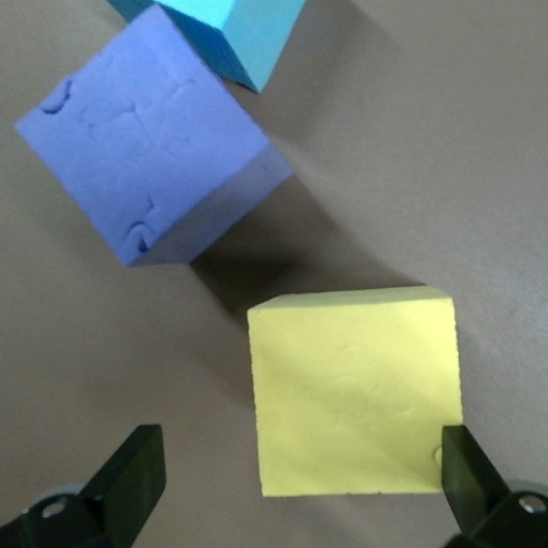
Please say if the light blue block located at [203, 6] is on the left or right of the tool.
left
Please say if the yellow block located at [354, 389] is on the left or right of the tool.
right
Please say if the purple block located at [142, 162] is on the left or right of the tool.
left
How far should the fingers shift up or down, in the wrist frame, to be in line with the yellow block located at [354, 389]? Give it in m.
0.022 up
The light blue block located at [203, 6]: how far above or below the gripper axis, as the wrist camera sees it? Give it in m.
0.140 up
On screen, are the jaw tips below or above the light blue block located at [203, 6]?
below
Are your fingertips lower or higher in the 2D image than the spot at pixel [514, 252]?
lower
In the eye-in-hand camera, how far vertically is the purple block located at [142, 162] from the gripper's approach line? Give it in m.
0.091 up
